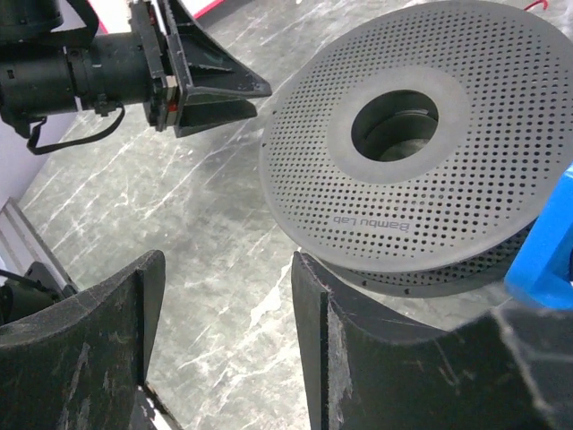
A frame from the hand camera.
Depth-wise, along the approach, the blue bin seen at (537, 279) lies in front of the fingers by 1.2 cm.
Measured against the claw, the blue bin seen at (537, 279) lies right.
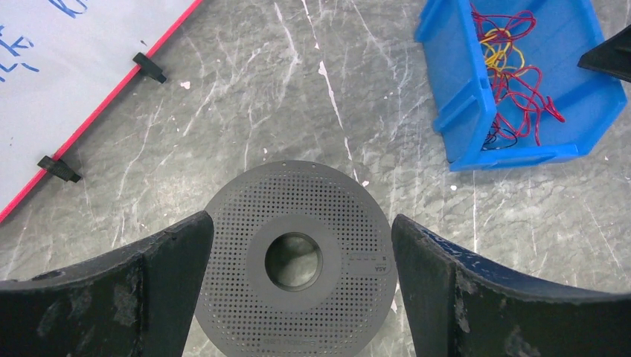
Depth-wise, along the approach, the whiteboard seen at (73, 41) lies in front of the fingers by 23.5 cm.
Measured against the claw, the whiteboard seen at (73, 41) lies left.
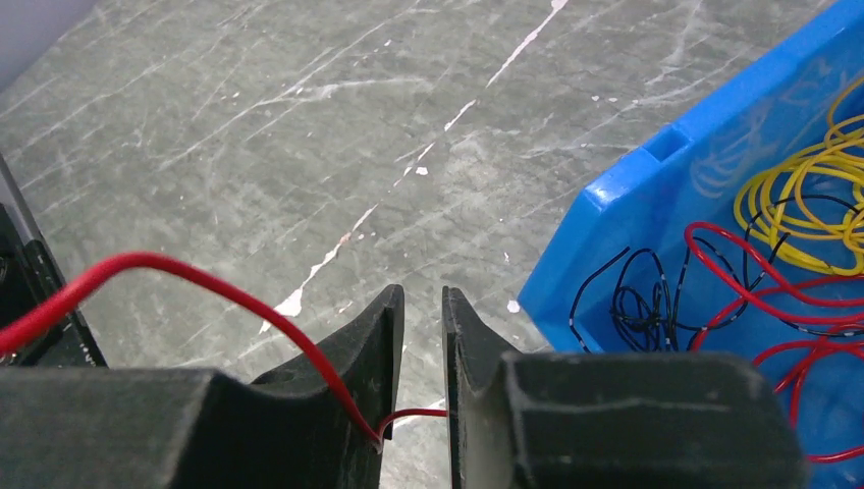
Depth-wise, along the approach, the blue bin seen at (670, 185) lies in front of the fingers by 3.4 cm.
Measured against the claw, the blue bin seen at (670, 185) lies right.
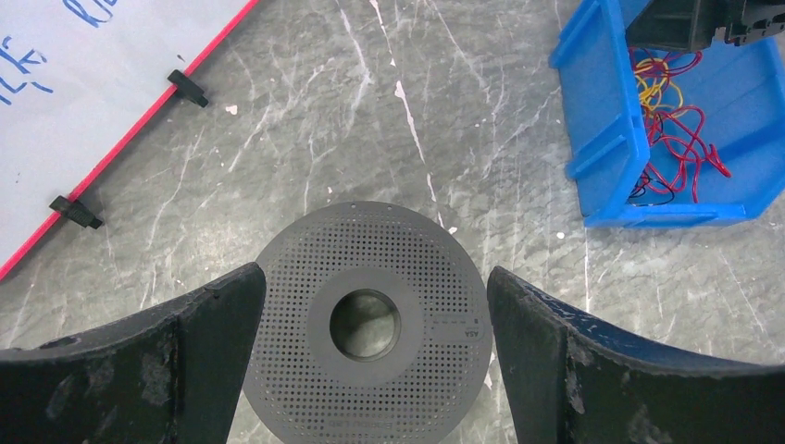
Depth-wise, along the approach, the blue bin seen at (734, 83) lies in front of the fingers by 26.7 cm.
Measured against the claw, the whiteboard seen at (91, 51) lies left.
